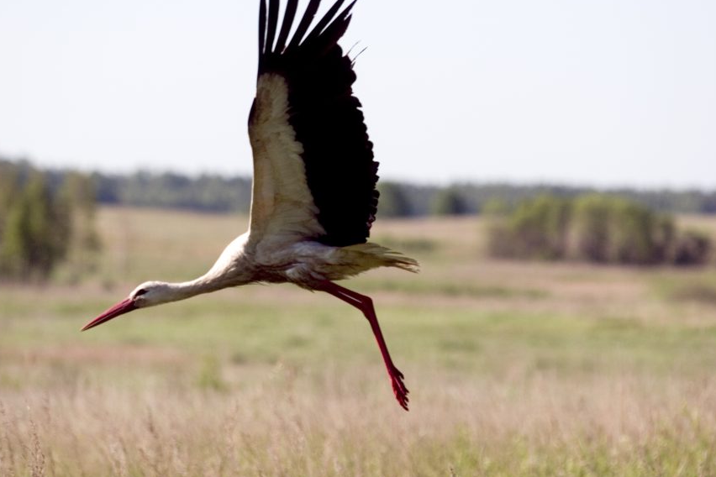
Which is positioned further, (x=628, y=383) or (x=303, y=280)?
(x=628, y=383)

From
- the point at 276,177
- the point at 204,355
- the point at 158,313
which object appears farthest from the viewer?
the point at 158,313

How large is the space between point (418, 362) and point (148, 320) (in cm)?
2414

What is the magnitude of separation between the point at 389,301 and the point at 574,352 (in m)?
30.6

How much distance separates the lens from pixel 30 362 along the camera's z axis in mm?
39775

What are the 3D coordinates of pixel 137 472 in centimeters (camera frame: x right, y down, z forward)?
(-120, 127, 1216)

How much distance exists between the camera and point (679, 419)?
14352 mm

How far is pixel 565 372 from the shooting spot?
39.1m

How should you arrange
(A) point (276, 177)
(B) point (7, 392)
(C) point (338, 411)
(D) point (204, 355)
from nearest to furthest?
(A) point (276, 177), (C) point (338, 411), (B) point (7, 392), (D) point (204, 355)

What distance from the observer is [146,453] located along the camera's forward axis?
1219 cm

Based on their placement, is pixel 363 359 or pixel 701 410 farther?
pixel 363 359

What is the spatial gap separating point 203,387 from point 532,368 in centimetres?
1334

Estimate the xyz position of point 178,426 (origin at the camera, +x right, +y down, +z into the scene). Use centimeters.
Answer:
(-112, 118, 1399)

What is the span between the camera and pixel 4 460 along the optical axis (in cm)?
1177

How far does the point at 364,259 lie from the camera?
13055mm

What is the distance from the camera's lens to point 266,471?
12.3 meters

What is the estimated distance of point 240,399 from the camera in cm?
1726

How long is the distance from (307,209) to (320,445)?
1.53 meters

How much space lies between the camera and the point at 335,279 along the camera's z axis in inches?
529

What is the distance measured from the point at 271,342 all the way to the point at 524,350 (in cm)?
646

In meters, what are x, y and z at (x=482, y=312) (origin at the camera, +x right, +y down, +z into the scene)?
(3.88, 2.31, 69.56)

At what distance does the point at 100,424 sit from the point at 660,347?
1438 inches
